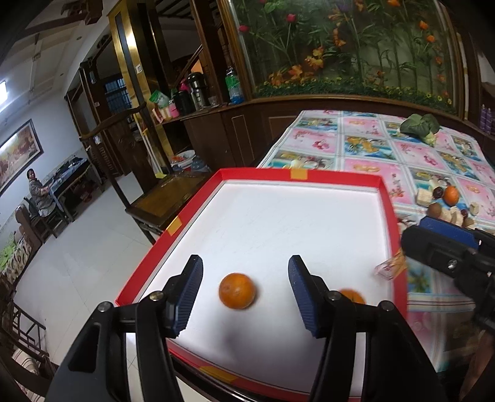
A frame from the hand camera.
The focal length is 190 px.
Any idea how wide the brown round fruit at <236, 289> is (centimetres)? 3.1 cm or so.
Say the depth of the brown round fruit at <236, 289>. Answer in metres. 0.144 m, roughly.
